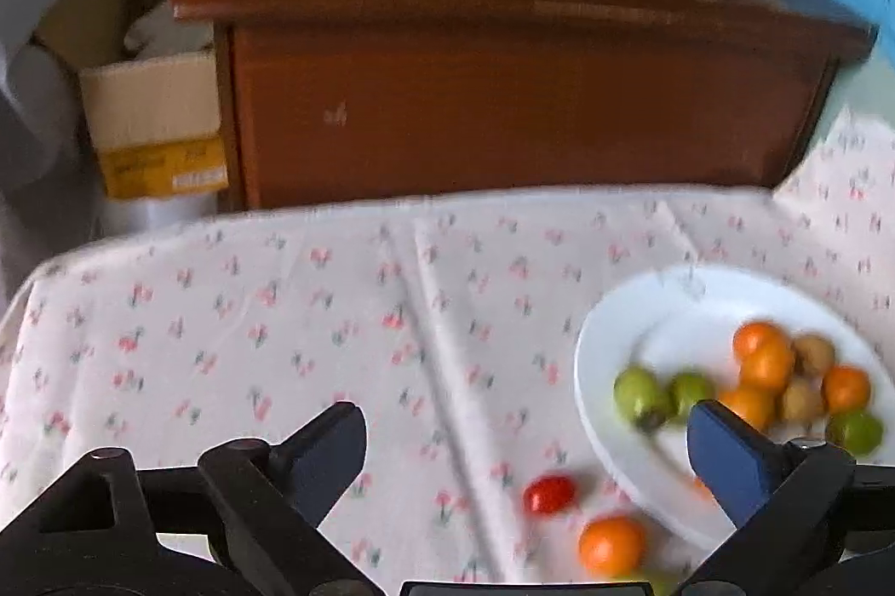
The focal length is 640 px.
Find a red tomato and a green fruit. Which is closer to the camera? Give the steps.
Red tomato: at (549, 494), depth ≈ 26.6 cm
Green fruit: at (639, 398), depth ≈ 29.3 cm
Compare the depths: 26.6 < 29.3
Closer to the camera: red tomato
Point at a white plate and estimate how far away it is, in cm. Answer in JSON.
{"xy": [667, 321], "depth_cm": 37.3}
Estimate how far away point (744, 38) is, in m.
0.398
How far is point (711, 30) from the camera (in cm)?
38.7
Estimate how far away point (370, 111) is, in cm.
37.8
